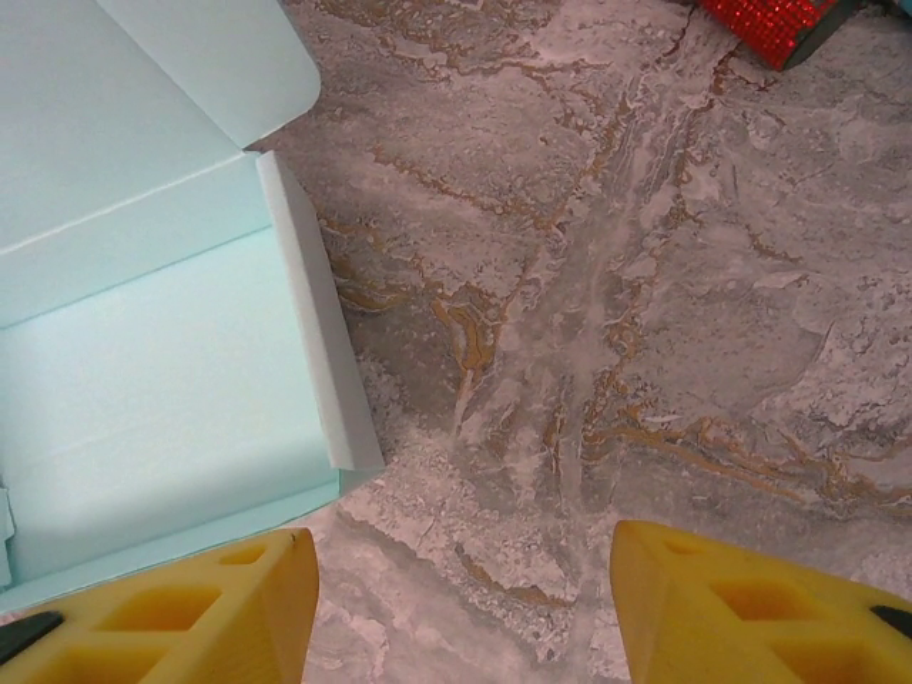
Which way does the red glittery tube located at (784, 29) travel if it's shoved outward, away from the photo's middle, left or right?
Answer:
Right
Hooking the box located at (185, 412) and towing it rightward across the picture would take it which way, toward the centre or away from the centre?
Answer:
Toward the centre
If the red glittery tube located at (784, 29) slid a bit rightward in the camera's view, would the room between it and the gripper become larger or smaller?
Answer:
Larger
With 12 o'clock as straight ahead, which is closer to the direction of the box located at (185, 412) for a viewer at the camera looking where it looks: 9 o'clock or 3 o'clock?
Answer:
9 o'clock
